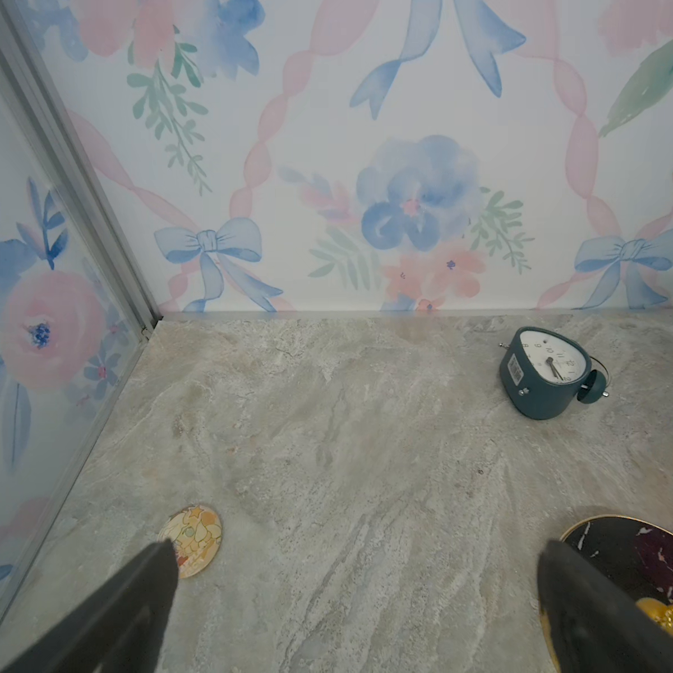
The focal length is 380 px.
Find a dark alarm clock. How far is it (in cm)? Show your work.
Location: (545, 372)
Edges: (504, 385), (587, 353)
Size in pixels = sqrt((587 - 504)^2 + (385 - 353)^2) = 89 px
Real size ≈ 9.4 cm
Distance = focal length * real size / size in pixels = 380 * 9.4 / 89 = 40.1 cm
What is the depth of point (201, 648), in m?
0.291
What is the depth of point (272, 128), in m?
0.417
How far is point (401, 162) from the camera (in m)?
0.440
